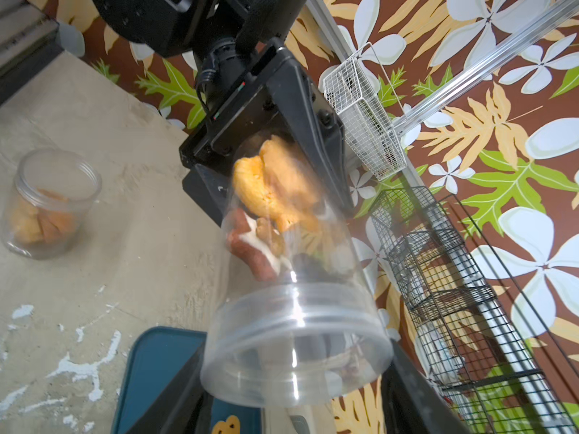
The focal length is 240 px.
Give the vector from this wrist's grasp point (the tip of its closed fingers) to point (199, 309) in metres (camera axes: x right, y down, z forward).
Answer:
(-0.159, 0.101, 0.335)

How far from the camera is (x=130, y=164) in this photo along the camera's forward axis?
18.27 inches

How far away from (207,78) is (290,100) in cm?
8.3

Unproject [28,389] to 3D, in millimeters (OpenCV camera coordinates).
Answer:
(-263, 163, 252)

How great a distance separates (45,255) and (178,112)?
0.45 meters

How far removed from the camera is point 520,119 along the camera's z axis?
1.766 feet

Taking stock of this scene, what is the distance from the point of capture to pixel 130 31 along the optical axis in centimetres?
18.2

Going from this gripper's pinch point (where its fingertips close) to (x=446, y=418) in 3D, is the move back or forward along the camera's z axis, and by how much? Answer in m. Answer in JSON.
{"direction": "back", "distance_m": 0.035}

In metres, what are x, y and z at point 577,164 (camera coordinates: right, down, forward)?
(0.540, -0.092, 0.445)

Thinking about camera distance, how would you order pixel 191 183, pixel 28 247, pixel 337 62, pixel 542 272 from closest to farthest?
pixel 191 183 < pixel 28 247 < pixel 542 272 < pixel 337 62

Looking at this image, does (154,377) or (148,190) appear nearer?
(154,377)

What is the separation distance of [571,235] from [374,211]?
38.2 centimetres

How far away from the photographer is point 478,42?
596 mm

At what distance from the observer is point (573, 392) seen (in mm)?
347

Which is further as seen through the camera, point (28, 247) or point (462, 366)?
point (462, 366)

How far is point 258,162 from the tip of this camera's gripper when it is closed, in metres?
0.09

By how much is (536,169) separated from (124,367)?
781 mm

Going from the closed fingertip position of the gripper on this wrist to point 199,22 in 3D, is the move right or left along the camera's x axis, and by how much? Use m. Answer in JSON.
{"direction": "left", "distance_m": 0.073}

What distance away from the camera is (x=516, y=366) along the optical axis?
39.1 centimetres

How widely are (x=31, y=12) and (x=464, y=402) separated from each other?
1.01 meters

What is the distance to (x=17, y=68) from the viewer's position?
1.284 ft

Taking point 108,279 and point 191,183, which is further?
point 108,279

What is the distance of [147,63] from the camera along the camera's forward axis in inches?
21.74

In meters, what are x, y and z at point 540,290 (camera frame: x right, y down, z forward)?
(0.435, 0.119, 0.415)

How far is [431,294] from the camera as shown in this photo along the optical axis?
0.48 metres

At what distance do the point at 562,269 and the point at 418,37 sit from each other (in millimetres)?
534

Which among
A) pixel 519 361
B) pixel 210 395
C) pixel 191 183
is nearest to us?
pixel 210 395
